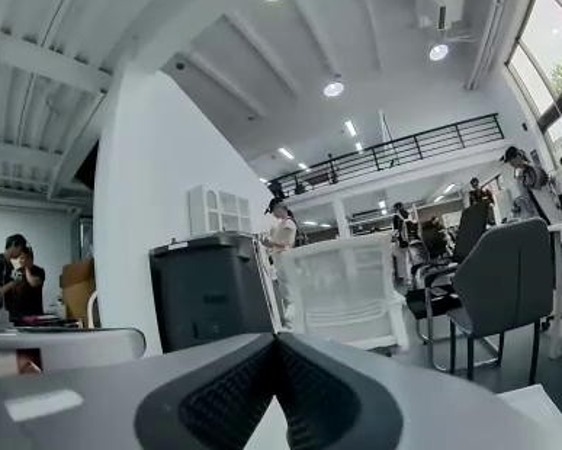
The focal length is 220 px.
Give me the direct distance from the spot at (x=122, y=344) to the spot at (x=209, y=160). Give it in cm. About 333.6 cm, straight-line.
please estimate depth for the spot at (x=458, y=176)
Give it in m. 4.530 m, roughly.
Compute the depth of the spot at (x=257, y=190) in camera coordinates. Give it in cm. It's roughly 423.7 cm from the lens.
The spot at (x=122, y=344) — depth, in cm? Its depth is about 10.8 cm.
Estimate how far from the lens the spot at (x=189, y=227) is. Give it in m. Its depth is about 2.506 m.
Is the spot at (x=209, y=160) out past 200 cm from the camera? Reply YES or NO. YES.
